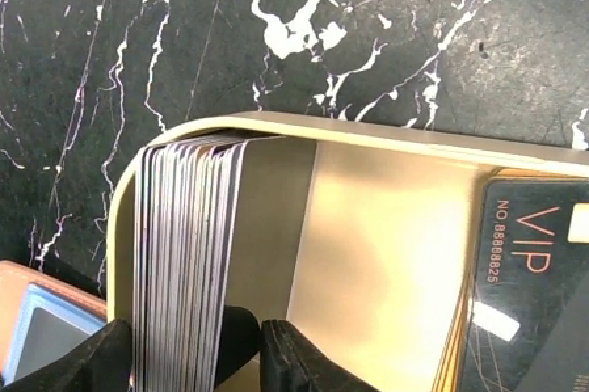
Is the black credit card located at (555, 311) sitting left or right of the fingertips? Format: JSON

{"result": "right"}

